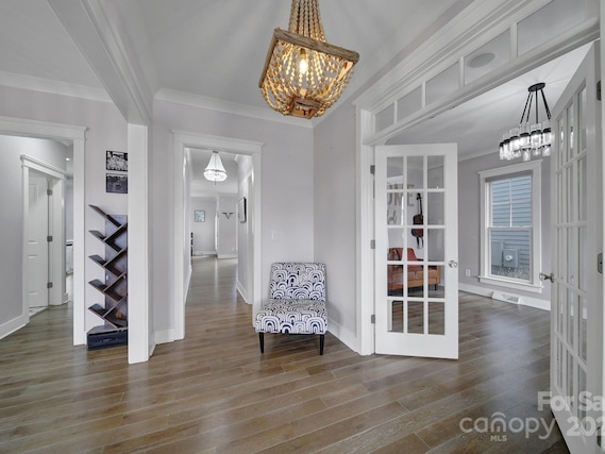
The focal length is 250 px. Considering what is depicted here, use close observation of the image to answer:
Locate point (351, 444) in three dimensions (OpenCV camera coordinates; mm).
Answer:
(270, 1202, 1380)

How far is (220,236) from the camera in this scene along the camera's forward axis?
33.3 feet

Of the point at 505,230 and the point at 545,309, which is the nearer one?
the point at 545,309

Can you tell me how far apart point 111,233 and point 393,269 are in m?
2.96

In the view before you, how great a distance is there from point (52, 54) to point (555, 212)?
3.99 m

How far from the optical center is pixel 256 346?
8.48 ft

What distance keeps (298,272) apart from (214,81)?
2185 millimetres

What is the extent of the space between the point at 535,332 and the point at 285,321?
294cm

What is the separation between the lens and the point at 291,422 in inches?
60.9

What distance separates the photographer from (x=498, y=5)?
50.8 inches

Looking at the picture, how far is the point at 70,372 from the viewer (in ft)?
6.94

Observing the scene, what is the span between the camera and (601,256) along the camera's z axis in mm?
965

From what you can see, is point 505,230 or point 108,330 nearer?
point 108,330

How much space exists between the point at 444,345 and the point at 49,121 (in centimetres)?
434

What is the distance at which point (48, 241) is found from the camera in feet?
13.0

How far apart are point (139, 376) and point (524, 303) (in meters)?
5.18

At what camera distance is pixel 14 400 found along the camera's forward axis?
5.84 feet

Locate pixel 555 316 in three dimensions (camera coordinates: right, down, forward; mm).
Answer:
(1623, 573, 1581)

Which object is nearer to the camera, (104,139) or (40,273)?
(104,139)

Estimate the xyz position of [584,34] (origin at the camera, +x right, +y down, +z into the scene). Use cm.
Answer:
(115, -78, 100)

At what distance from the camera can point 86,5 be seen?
114cm

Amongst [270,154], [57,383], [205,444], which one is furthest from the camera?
[270,154]

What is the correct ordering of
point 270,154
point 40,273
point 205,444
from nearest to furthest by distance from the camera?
point 205,444, point 270,154, point 40,273
